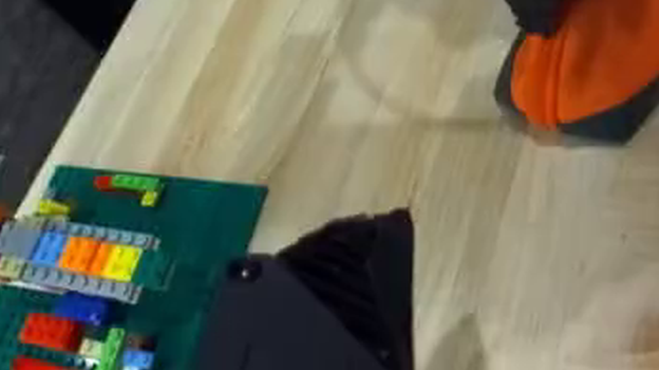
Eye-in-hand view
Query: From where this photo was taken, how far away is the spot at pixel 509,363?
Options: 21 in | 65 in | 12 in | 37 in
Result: 12 in
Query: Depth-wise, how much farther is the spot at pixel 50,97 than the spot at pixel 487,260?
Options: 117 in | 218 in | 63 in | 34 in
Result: 63 in
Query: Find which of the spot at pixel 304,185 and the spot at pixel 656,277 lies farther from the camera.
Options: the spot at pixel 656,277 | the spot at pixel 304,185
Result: the spot at pixel 304,185
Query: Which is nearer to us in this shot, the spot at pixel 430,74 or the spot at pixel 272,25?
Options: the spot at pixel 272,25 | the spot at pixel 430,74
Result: the spot at pixel 430,74
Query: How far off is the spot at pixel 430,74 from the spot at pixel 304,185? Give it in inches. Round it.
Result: 4 in
